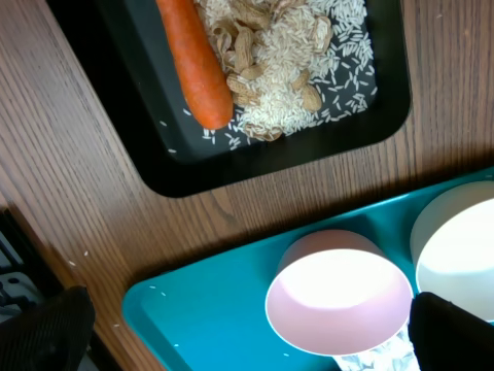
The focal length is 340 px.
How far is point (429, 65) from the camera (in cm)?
23.0
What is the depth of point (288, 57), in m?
0.218
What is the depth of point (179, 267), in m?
0.318
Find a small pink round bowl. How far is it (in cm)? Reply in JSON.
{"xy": [339, 298], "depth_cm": 32.4}
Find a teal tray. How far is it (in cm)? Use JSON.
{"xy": [192, 308], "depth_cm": 34.9}
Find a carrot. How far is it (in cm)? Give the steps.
Location: (202, 77)
Opposite edges: (176, 68), (214, 55)
Size in the image = √((214 − 176)² + (68 − 55)²) = 40 px
Real size ≈ 2.6 cm
Depth = focal length × real size ÷ size in the image = 340 × 2.6 ÷ 40 = 22.1 cm
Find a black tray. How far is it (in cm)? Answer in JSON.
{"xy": [112, 27], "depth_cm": 22.7}
